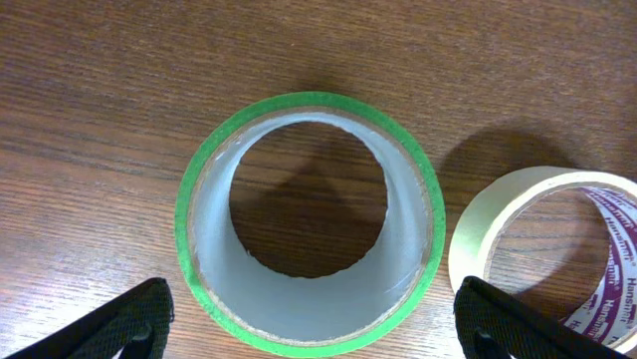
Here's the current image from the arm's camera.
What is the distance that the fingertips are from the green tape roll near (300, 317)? The gap is 3.6 centimeters.
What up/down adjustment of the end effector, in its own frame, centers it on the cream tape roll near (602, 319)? Move the gripper 5.5 centimeters down.
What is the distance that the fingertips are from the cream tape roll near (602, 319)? The gap is 15.2 centimeters.
